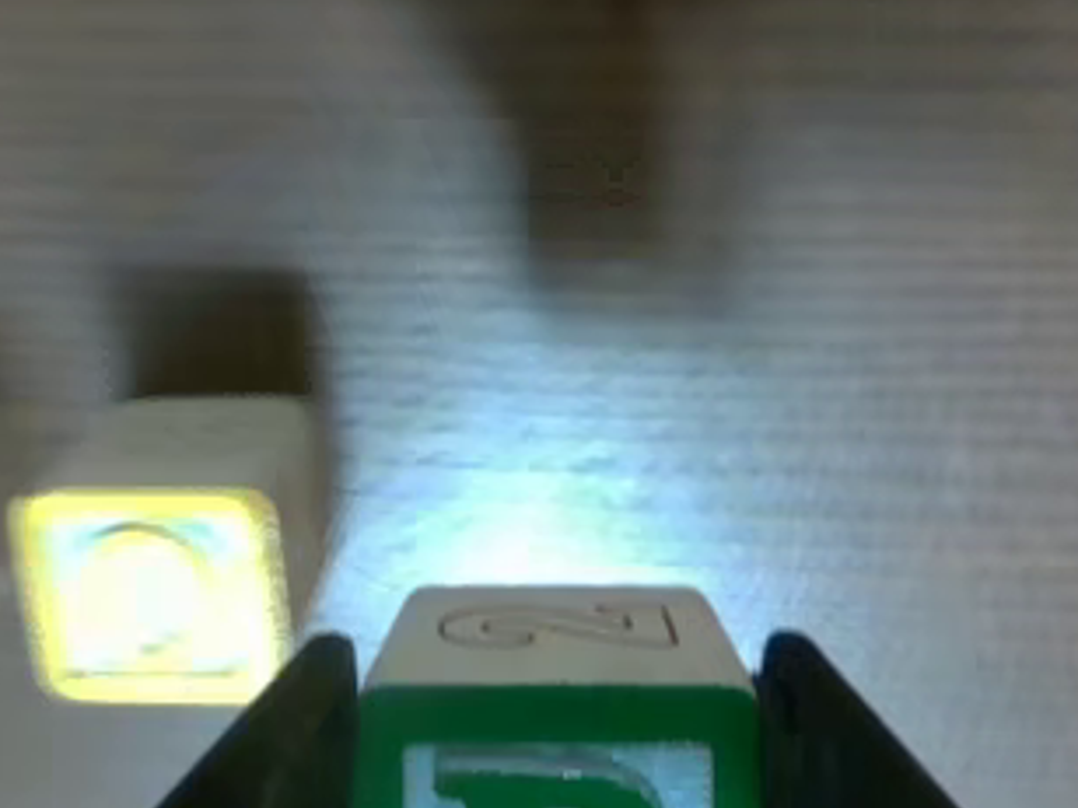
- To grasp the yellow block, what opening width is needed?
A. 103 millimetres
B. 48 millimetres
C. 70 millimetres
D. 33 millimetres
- D. 33 millimetres
